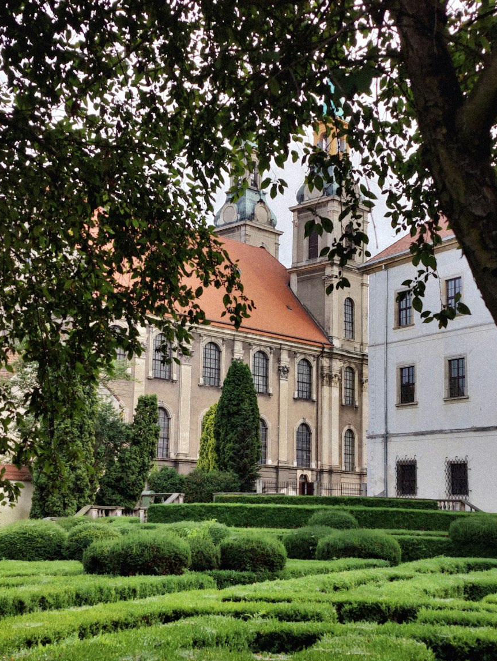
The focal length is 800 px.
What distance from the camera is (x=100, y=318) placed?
25.8ft

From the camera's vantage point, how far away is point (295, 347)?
51903 millimetres

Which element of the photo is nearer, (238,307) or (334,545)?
(238,307)

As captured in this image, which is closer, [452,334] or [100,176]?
[100,176]

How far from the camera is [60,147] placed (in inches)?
290

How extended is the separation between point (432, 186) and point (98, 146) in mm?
3343

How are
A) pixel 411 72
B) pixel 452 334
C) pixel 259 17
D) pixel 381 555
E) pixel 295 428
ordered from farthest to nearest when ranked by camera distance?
pixel 295 428 → pixel 452 334 → pixel 381 555 → pixel 259 17 → pixel 411 72

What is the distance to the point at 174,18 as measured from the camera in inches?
289

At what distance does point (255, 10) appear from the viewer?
7.91 metres

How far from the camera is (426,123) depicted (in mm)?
4529

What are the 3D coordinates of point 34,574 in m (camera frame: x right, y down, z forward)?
(-3.61, 4.11, 13.37)

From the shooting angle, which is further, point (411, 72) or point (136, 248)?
point (136, 248)

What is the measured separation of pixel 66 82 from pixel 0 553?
475 inches

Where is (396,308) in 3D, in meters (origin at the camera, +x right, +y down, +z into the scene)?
(6.79, -0.99, 36.41)

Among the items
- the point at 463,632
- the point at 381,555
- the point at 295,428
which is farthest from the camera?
the point at 295,428

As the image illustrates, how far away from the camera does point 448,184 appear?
4.37 metres

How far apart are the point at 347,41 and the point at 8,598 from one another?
8052 mm

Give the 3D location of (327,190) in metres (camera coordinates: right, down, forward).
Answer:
(6.24, -11.00, 62.97)

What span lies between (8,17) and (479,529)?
56.0 ft

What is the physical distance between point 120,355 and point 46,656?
34.2 meters

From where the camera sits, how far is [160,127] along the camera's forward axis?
8.07 meters

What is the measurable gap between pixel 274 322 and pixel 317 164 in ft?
147

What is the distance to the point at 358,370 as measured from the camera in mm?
55957
